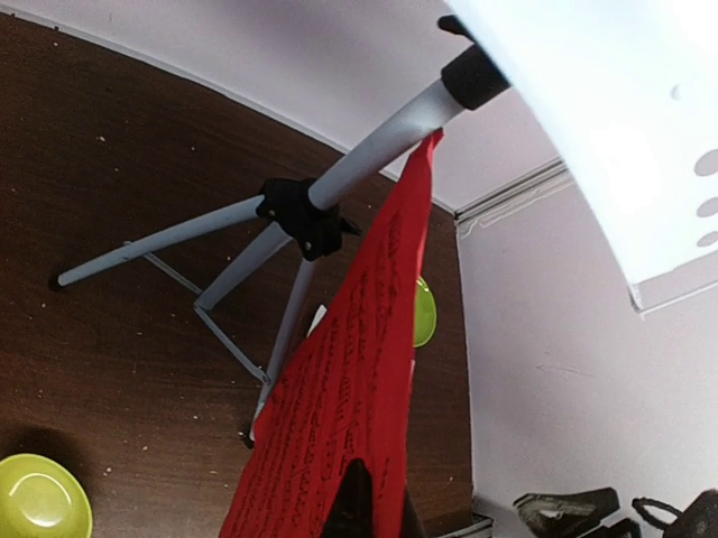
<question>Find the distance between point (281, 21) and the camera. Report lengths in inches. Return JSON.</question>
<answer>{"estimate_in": 18.6}</answer>
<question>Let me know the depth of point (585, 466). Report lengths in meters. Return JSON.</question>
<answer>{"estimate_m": 0.560}</answer>
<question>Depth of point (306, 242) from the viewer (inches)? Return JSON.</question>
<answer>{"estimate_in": 9.4}</answer>
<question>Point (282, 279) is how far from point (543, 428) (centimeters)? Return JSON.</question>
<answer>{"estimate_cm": 56.6}</answer>
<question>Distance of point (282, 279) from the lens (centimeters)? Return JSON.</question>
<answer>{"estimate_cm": 53.7}</answer>
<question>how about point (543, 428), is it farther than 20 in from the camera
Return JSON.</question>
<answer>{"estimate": true}</answer>
